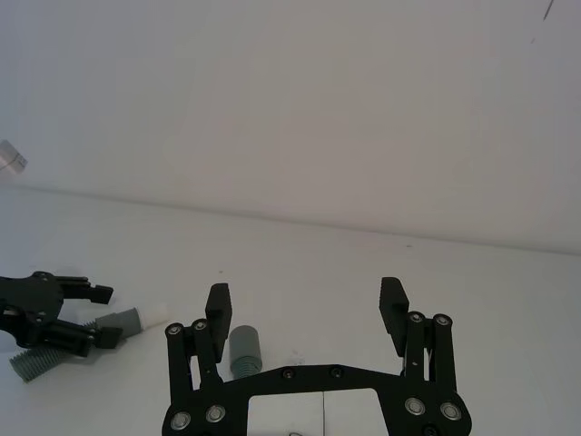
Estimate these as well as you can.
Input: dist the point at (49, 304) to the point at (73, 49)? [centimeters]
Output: Close to 43.1 centimeters.
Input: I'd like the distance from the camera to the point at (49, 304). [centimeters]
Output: That's 30.4 centimeters.
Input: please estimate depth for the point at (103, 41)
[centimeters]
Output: It's about 53.0 centimeters away.
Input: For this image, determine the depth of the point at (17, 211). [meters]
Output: That's 0.586 meters.
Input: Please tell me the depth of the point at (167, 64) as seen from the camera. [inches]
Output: Estimated at 21.0 inches.
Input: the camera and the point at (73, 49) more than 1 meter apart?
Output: no
